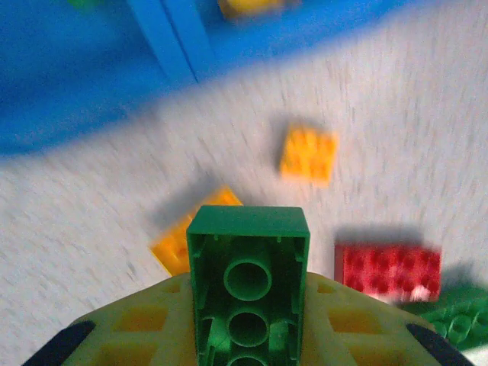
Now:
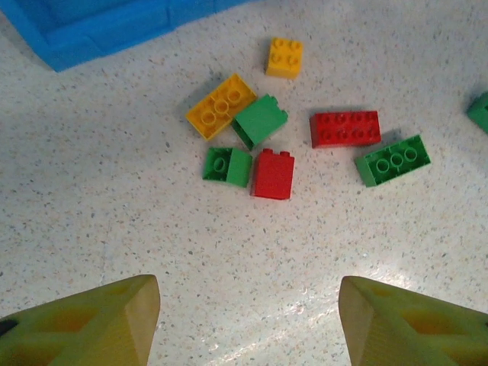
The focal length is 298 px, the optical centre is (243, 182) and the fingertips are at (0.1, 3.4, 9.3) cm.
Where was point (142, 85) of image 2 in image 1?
[100, 181]
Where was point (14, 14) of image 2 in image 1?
out of view
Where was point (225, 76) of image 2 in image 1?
[217, 175]
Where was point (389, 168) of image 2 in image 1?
[446, 336]
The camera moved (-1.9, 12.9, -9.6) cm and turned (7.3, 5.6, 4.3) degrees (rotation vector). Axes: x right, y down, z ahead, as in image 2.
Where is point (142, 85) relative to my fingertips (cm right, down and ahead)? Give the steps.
In image 1: (100, 181)
Lens distortion: small
Corrected for the turn = (100, 181) rotated by (-7.3, -5.6, -4.3) degrees = (62, 233)
Parallax in y = 233 - 85 = 148 px
Pixels from centre = 233 - 182 = 51 px
Depth = (focal length * move down - pixels from centre * move ahead) / parallax = (298 * 12.9 - 51 * (-9.6)) / 148 = (3844.2 - (-489.6)) / 148 = 4333.8 / 148 = 29.3 cm
Right of the camera ≈ -10.0 cm
Down from the camera ≈ -9.7 cm
Offset = (right, down, depth) - fingertips = (-10.0, -9.7, 29.3) - (0.1, 3.4, 9.3) = (-10.1, -13.1, 20.0) cm
Would the fingertips close on that exact spot? no
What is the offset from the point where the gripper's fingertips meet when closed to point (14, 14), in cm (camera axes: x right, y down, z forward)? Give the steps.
In image 1: out of view, so can't triangulate
Depth ≈ 20.7 cm
Right of the camera ≈ -16.1 cm
Down from the camera ≈ -11.8 cm
Offset = (right, down, depth) - fingertips = (-16.1, -11.8, 20.7) - (0.1, 3.4, 9.3) = (-16.2, -15.2, 11.4) cm
Would the fingertips close on that exact spot? no
